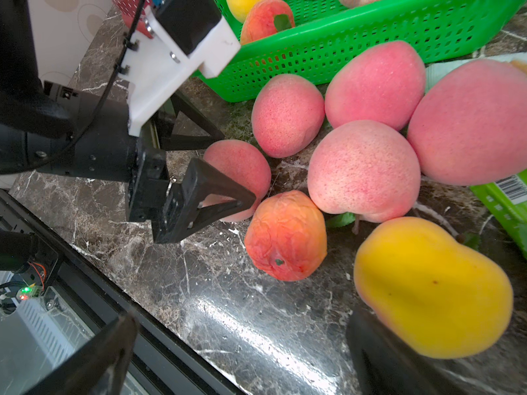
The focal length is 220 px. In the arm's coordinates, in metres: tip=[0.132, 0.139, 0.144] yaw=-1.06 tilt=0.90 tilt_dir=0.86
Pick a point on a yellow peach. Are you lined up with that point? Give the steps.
Yellow peach: at (432, 290)
Going straight down, the gripper lands at: (302, 302)
Error right in the picture ≈ 0.086 m
Error up in the picture ≈ 0.013 m
Picture right, in the arm's axes = (cos(yaw), sin(yaw)) = (cos(-1.06), sin(-1.06)) = (0.489, -0.872)
Picture up, in the arm's axes = (-sin(yaw), cos(yaw)) = (0.872, 0.489)
Move = error right * picture right + error up * picture up = 0.086 * (0.489, -0.872) + 0.013 * (0.872, 0.489) = (0.053, -0.069) m
Goal = tip + move = (0.132, 0.139) + (0.053, -0.069) = (0.185, 0.070) m
Distance to move = sqrt(0.053^2 + (-0.069)^2) = 0.087 m
Lined up (within 0.02 m)? 0.087 >= 0.02, so no
